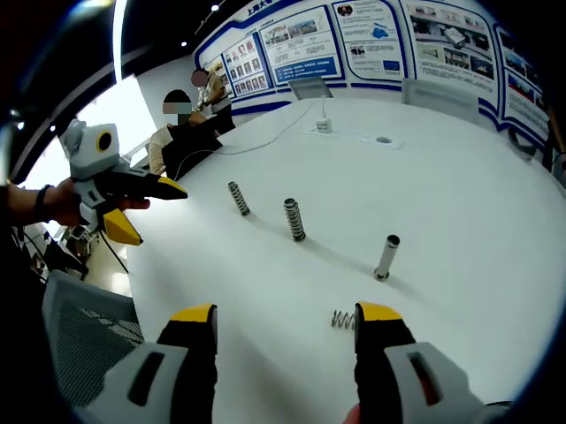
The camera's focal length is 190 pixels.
[request] Find the loose spring. Give the pixel, then the depth in inches.
[reply] x=343, y=319, 5.8 inches
